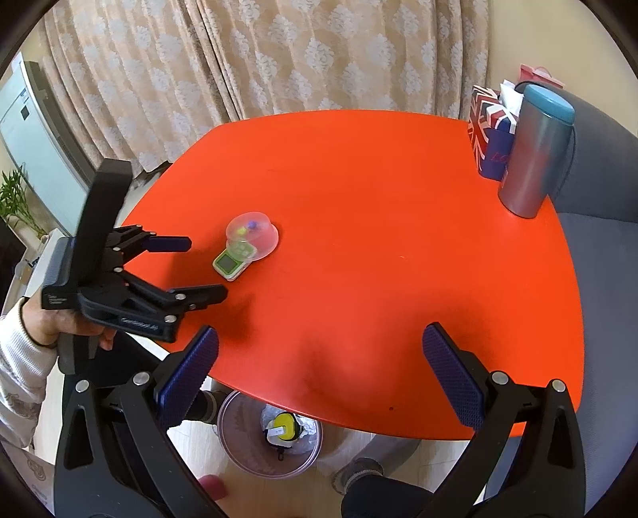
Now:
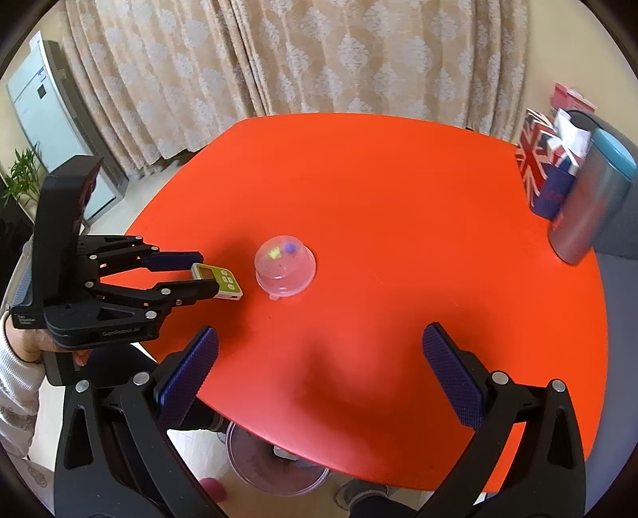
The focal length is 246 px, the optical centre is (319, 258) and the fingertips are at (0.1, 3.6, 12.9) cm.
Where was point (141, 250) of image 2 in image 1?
[143, 237]
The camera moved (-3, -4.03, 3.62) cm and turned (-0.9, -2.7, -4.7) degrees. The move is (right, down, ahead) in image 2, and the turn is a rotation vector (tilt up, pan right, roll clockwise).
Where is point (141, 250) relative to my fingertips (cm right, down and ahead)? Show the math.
Match in image 1: (143, 237)
Lens distortion: too large to triangulate
Depth ≈ 17.7 cm
Right of the camera ≈ -15.9 cm
Down from the camera ≈ -0.7 cm
From the fingertips = (right, down, depth) - fingertips = (-15.9, -0.7, 17.7) - (0.1, 3.6, 12.9) = (-16.0, -4.3, 4.8) cm
Would closing now pinch that exact spot? no
